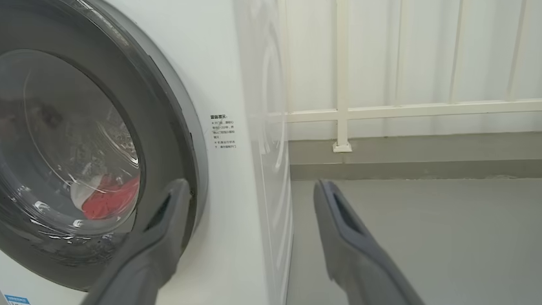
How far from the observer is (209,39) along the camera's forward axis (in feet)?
1.22

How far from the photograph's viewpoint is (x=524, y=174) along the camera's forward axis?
1.20 metres

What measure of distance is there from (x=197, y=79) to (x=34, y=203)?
0.41 meters

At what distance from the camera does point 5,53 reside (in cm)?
40.7

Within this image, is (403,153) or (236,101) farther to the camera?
(403,153)

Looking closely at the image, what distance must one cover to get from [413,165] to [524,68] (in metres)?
0.55

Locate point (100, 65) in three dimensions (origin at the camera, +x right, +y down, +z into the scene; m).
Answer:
(-0.206, -0.105, 0.363)

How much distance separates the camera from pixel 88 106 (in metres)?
0.50

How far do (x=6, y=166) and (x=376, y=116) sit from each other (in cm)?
123.7

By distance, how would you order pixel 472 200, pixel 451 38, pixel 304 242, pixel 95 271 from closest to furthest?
pixel 95 271 < pixel 304 242 < pixel 472 200 < pixel 451 38

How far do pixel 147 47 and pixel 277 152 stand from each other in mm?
359

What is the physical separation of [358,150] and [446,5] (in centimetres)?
62.3

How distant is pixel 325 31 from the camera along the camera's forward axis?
4.343ft

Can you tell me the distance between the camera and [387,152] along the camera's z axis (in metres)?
1.34

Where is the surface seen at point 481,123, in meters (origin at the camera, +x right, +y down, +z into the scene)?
(0.892, -0.125, 1.427)

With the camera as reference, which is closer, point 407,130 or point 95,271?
point 95,271

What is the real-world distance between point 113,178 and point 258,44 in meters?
0.36

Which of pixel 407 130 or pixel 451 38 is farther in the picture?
pixel 407 130

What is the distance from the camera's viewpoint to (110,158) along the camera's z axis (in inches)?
22.03

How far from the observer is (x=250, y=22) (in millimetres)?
421

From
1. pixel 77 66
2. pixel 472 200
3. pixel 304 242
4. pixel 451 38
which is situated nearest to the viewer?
pixel 77 66

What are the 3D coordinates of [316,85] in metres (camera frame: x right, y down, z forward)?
(0.190, -0.288, 1.399)

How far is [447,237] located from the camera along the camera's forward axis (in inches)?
36.99
